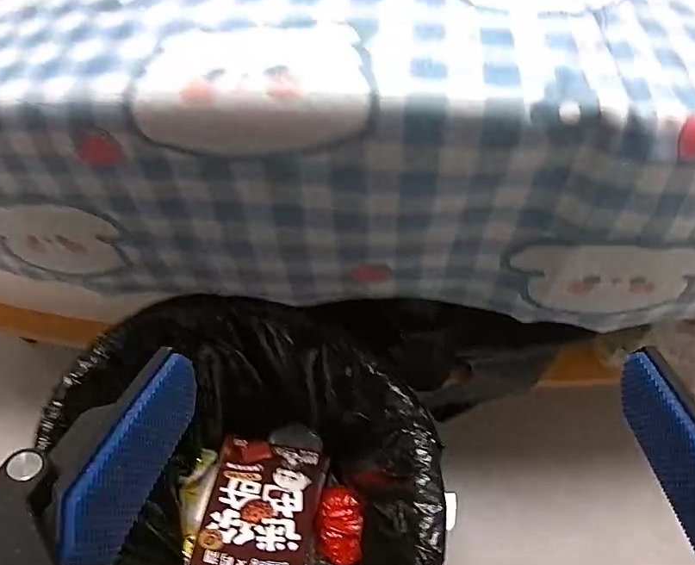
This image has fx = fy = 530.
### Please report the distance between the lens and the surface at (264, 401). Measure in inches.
18.9 in

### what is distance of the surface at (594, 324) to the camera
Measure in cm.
31.1 cm

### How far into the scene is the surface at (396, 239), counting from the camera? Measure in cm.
26.1 cm

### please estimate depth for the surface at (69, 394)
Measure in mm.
345 mm

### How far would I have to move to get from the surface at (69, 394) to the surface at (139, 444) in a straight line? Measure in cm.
30.6 cm

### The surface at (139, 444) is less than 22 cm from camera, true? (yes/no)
Yes

